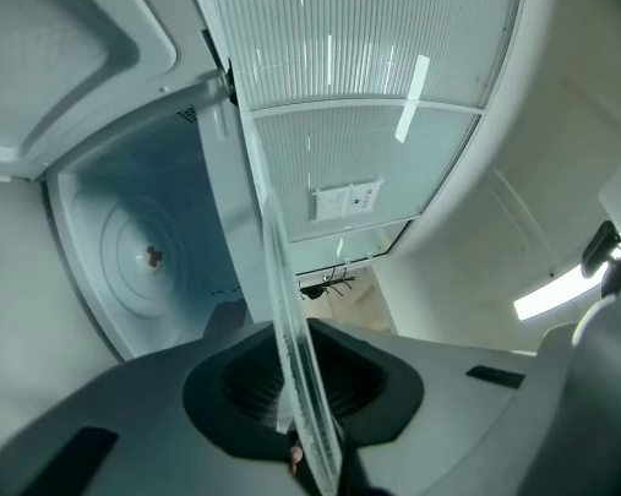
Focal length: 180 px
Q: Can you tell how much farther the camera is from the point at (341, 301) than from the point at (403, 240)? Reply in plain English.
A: The point at (341, 301) sits 2.63 metres further back.
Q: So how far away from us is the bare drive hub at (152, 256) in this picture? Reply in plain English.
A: It's about 0.24 metres away.
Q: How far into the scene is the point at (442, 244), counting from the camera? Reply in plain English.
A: Approximately 2.53 metres.
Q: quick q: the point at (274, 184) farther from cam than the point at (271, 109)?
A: Yes.
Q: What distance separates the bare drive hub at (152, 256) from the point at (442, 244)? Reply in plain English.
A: ~3.22 metres
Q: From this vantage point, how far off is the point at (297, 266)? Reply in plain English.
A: Close to 2.05 metres.
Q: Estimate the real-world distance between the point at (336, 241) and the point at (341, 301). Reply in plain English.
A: Best guess: 3.33 metres.
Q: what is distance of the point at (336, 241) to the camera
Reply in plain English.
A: About 1.74 metres from the camera.
